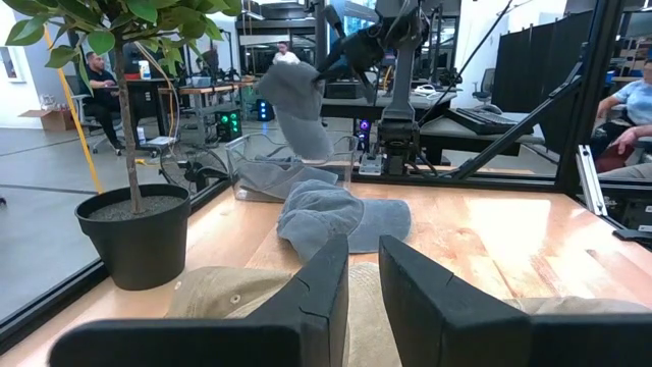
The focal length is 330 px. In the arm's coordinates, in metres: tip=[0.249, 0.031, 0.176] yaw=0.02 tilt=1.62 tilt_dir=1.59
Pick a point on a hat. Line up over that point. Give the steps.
Hat: at (322, 213)
Where the gripper would land: below the picture
Offset right in the picture ≈ -0.020 m
Offset up in the picture ≈ 0.340 m
Picture right, in the arm's axes = (cos(yaw), sin(yaw)) = (cos(0.02), sin(0.02)) = (1.000, 0.020)
Picture up, in the arm's axes = (-sin(yaw), cos(yaw)) = (-0.020, 1.000)
Move = offset right × picture right + offset up × picture up = -0.020 × (1.000, 0.020) + 0.340 × (-0.020, 1.000) = (-0.027, 0.340) m
Target = tip + move = (0.249, 0.031) + (-0.027, 0.340) = (0.222, 0.371) m
Length of the move = √((-0.027)² + 0.340²) = 0.341 m
Already lined up (within 0.02 m)? 0.341 ≥ 0.02, so no
